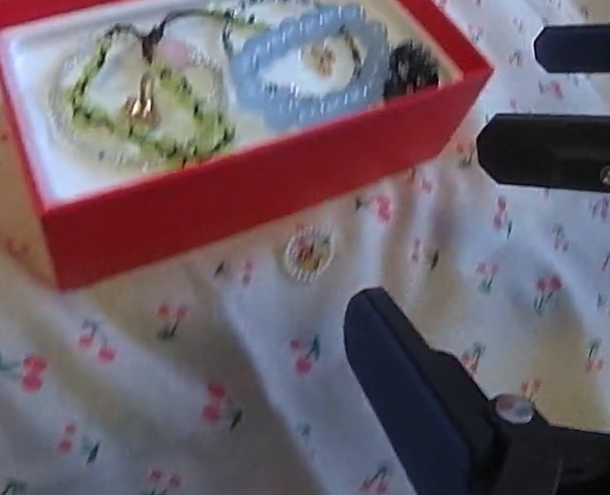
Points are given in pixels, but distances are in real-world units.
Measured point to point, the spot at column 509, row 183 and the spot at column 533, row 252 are 11cm apart.
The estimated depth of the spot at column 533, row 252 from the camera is 24cm.
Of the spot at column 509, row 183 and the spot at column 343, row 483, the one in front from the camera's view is the spot at column 509, row 183.
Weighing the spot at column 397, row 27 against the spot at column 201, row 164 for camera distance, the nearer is the spot at column 201, row 164.
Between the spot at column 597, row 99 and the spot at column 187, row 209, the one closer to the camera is the spot at column 187, row 209.
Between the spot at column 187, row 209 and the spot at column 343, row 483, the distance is 11cm.
